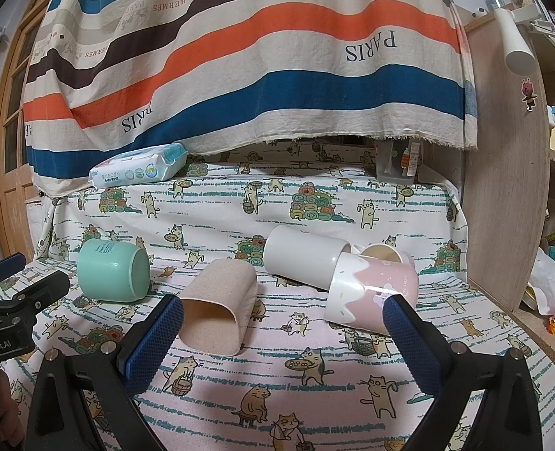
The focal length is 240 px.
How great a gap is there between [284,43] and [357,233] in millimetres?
345

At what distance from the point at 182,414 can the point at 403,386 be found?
19.7 cm

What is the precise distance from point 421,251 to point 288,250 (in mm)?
270

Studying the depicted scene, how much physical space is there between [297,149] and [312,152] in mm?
35

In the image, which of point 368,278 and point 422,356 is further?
point 368,278

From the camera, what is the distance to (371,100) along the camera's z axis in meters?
0.346

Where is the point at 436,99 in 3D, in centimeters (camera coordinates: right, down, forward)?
(24.9, -19.9, 27.7)

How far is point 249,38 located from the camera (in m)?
0.328

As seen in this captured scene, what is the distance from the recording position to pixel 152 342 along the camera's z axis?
0.076 metres

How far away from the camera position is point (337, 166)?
19.01 inches

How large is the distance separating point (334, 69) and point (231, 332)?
1.391 ft

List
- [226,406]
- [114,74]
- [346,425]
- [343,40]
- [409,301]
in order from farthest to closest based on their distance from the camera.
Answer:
[114,74]
[343,40]
[409,301]
[226,406]
[346,425]

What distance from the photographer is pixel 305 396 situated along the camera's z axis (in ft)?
0.543

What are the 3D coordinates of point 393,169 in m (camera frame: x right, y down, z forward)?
(0.200, -0.097, 0.371)

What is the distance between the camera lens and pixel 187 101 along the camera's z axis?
1.328ft

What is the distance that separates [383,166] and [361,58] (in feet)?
0.675

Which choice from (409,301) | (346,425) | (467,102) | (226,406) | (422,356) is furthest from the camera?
(467,102)

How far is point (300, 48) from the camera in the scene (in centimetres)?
30.2

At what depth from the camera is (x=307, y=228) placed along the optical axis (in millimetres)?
402

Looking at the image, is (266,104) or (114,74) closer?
(266,104)

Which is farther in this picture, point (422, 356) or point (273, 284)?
point (273, 284)

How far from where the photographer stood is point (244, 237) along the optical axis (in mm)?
419

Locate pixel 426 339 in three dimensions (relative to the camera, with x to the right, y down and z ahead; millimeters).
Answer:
(54, 41, 67)
